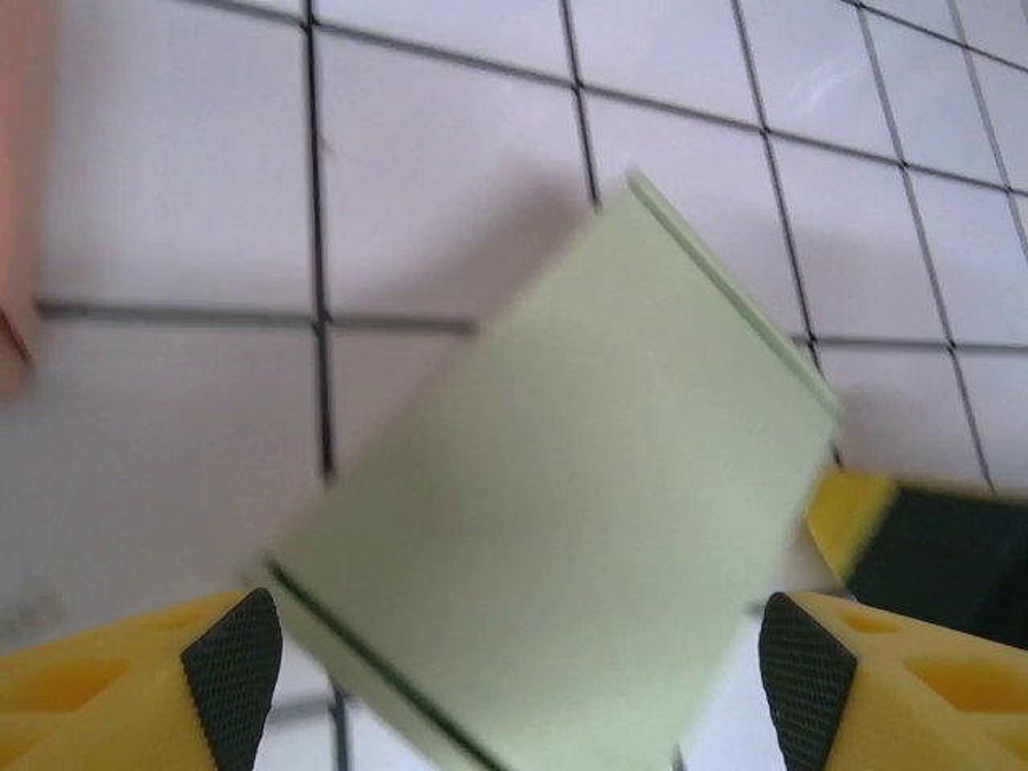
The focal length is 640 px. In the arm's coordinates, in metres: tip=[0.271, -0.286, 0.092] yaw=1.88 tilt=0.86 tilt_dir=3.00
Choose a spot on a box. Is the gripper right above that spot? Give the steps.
Box: pixel (562, 514)
Where the gripper would land: (418, 607)
Offset right in the picture: about 0.034 m
Offset up in the picture: about 0.021 m
Picture right, in the arm's axes = (cos(yaw), sin(yaw)) = (cos(1.88), sin(1.88)) = (-0.304, 0.953)
Picture up, in the arm's axes = (-sin(yaw), cos(yaw)) = (-0.953, -0.304)
Move = offset right * picture right + offset up * picture up = 0.034 * (-0.304, 0.953) + 0.021 * (-0.953, -0.304) = (-0.030, 0.026) m
Target = tip + move = (0.271, -0.286) + (-0.030, 0.026) = (0.241, -0.260) m
Length of the move = sqrt((-0.030)^2 + 0.026^2) = 0.040 m
Lined up (within 0.02 m)? 0.040 >= 0.02, so no
